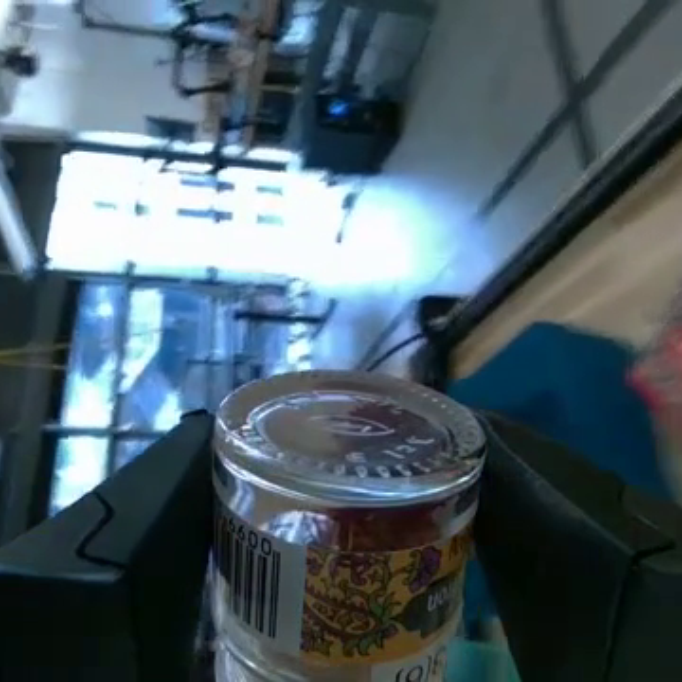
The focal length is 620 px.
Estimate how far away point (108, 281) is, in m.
4.846
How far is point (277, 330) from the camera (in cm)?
498.9
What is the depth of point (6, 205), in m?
4.633
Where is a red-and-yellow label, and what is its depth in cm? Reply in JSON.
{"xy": [376, 592], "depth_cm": 8.1}
